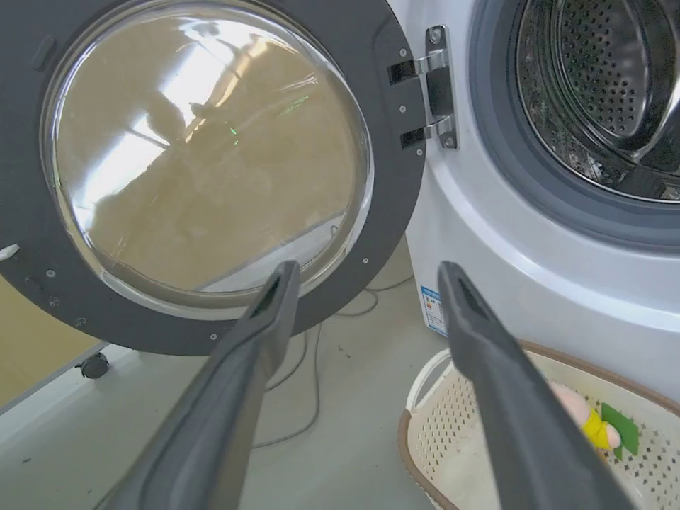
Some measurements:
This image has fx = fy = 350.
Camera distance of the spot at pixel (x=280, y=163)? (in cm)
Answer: 35.1 cm.
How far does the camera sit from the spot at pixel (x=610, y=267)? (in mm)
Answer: 346 mm.
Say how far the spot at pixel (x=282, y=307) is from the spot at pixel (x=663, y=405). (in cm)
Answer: 46.2 cm.
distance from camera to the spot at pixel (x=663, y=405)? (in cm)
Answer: 33.7 cm.
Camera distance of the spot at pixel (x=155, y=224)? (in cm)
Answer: 33.8 cm.
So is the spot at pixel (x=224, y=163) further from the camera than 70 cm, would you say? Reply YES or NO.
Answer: NO.
